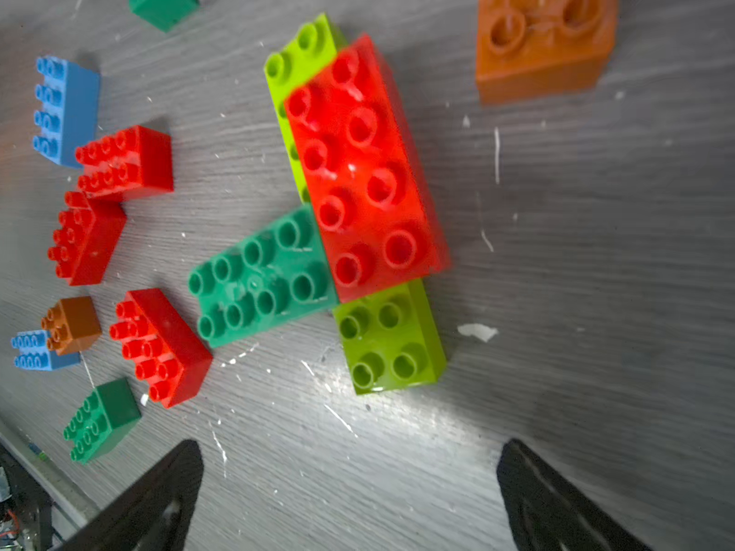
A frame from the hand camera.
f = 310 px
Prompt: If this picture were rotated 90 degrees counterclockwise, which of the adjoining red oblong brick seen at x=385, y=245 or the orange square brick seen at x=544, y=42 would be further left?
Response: The orange square brick

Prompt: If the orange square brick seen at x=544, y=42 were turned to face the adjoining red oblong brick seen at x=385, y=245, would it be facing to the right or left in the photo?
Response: Left

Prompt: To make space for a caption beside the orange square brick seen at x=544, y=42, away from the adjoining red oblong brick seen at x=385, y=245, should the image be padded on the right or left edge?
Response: Right

